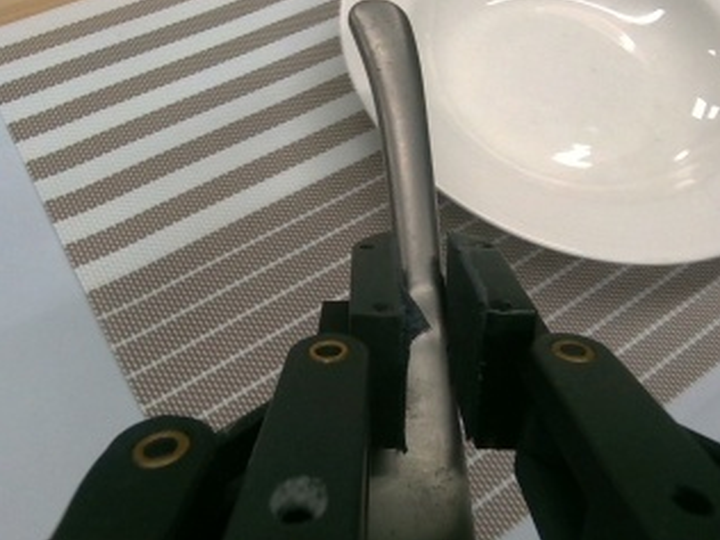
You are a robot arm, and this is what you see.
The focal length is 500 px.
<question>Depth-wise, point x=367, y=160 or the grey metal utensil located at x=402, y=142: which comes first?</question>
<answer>grey metal utensil located at x=402, y=142</answer>
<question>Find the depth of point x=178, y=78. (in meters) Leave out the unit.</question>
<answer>0.231</answer>
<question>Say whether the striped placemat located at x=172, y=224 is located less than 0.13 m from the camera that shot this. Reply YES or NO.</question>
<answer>NO</answer>
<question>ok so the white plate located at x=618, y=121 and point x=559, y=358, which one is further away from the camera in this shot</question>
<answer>white plate located at x=618, y=121</answer>
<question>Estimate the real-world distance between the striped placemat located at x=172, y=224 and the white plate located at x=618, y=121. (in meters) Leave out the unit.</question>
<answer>0.206</answer>
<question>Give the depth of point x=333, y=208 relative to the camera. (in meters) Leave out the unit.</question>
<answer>0.210</answer>
